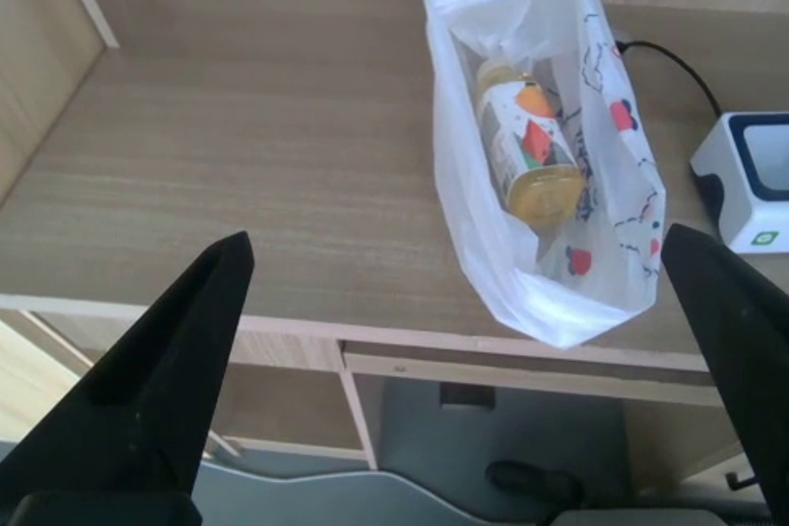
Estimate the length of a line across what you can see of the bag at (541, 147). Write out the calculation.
True size: about 16.6 cm
Edges: (435, 181), (639, 116)
Apparent size = sqrt((639 - 435)^2 + (181 - 116)^2) = 214 px
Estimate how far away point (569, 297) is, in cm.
34.2
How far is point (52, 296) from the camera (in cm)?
43.6
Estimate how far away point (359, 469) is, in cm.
102.8
